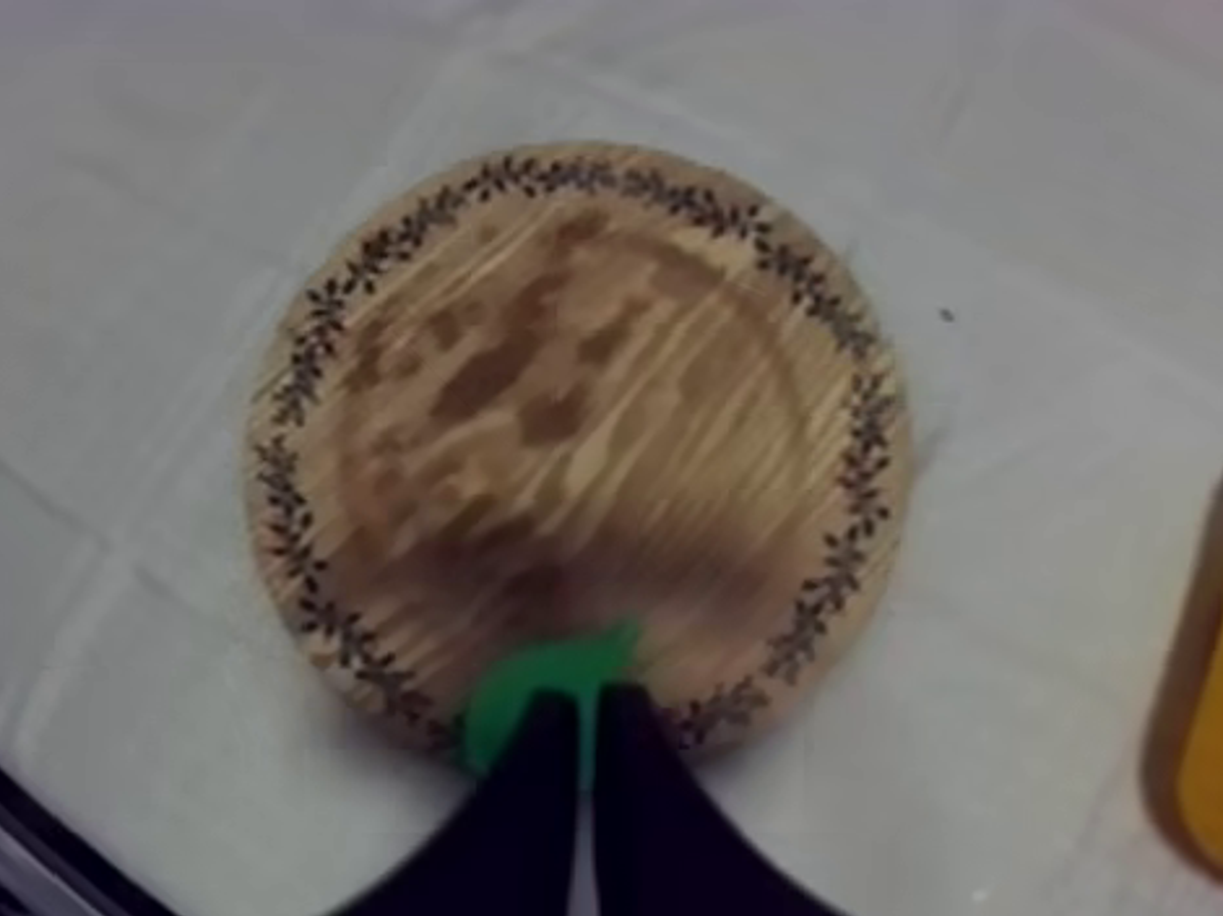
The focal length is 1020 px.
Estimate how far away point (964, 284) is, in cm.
47.3
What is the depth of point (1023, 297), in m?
0.471
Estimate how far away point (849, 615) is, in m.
0.424
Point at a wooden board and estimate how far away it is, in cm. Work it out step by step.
Location: (581, 433)
Edge pixels: (248, 446), (909, 446)
Size in the image = 909 - 248 = 661 px
Actual size ≈ 30.4 cm
Depth = focal length * actual size / size in the image = 1020 * 30.4 / 661 = 46.9 cm
